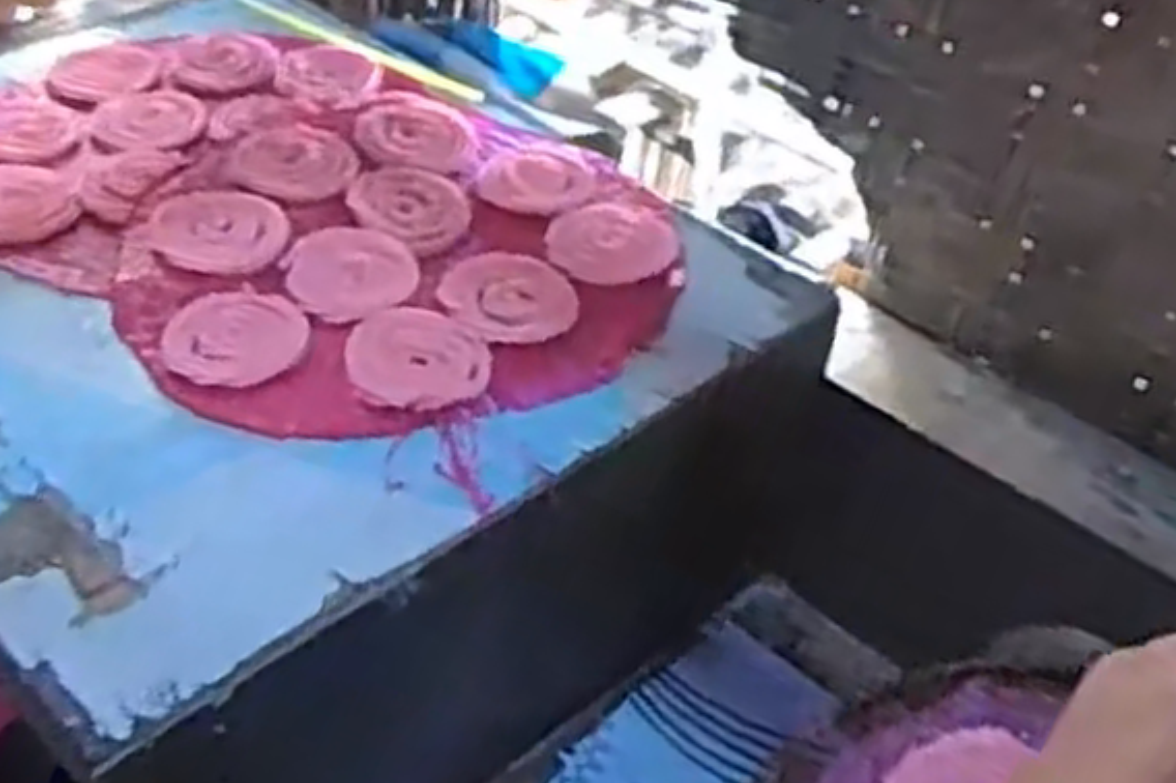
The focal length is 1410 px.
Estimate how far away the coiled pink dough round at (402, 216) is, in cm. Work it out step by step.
Endpoints: (357, 177), (465, 235)
Physical span ≈ 7.9 cm
Span in the image = √((465 − 357)² + (235 − 177)²) = 123 px
Depth = focal length × physical span / span in the image = 1410 × 7.9 / 123 = 90.6 cm
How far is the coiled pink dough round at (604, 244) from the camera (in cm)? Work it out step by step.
Endpoints: (544, 244), (679, 244)
Physical span ≈ 8.5 cm
Span in the image = 679 − 544 = 135 px
Depth = focal length × physical span / span in the image = 1410 × 8.5 / 135 = 88.8 cm
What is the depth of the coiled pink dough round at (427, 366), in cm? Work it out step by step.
Endpoints: (344, 360), (492, 360)
Physical span ≈ 8.3 cm
Span in the image = 492 − 344 = 148 px
Depth = focal length × physical span / span in the image = 1410 × 8.3 / 148 = 79.1 cm
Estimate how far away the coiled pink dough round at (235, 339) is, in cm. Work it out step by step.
Endpoints: (160, 338), (310, 338)
Physical span ≈ 8.5 cm
Span in the image = 310 − 160 = 150 px
Depth = focal length × physical span / span in the image = 1410 × 8.5 / 150 = 79.9 cm
